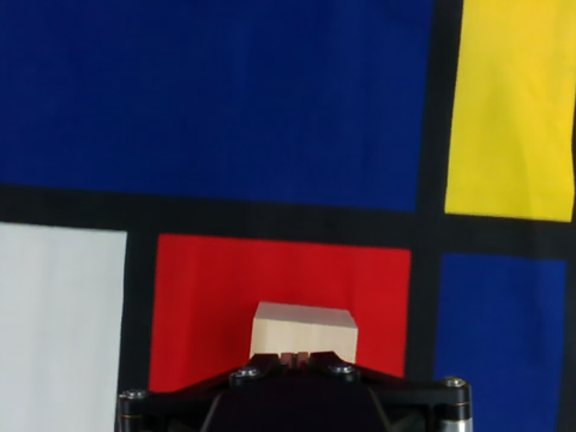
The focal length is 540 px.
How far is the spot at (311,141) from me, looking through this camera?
Around 14.6 in

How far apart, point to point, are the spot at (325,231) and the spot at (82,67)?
Around 7.8 in

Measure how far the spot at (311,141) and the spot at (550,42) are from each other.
Around 7.0 in

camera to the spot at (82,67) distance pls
Around 14.5 in

